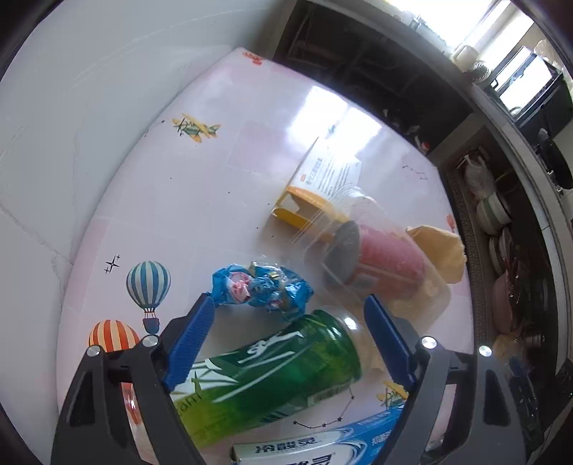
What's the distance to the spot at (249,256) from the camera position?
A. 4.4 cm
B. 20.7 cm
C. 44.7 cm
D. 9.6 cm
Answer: B
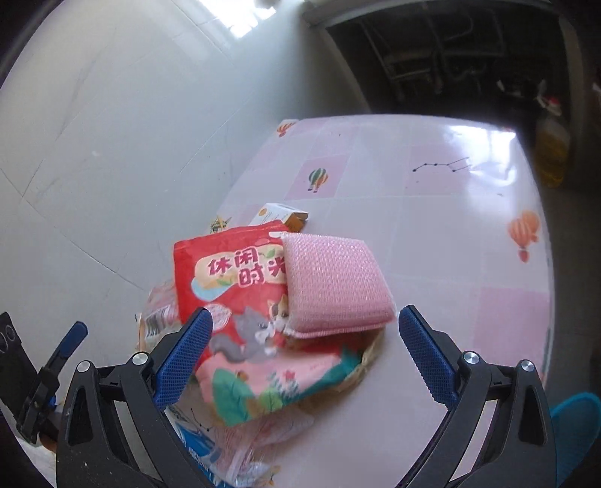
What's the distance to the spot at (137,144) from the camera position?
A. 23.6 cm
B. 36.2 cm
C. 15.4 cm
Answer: B
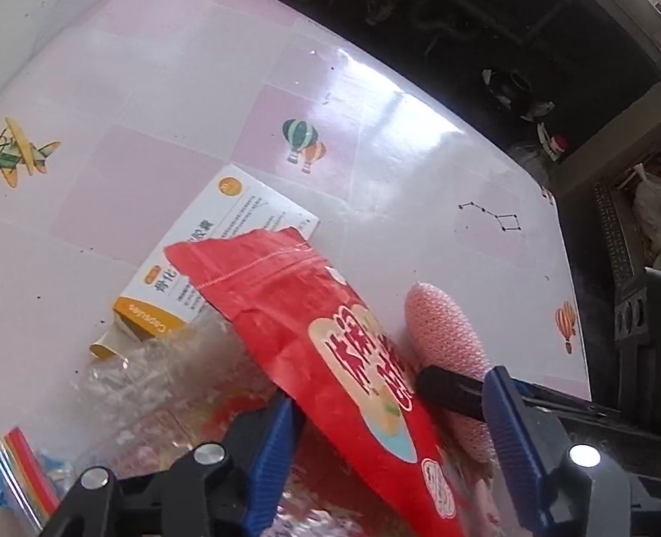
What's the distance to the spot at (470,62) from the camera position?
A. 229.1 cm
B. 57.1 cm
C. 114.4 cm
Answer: C
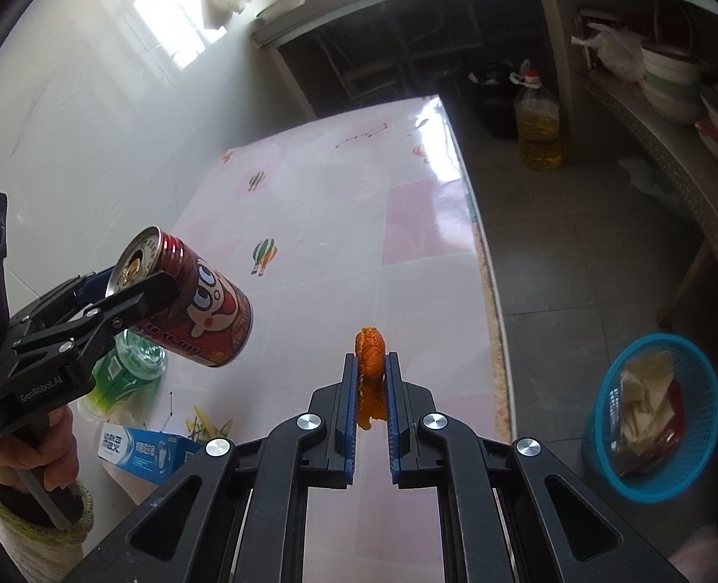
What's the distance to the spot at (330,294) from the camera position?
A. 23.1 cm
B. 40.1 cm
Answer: A
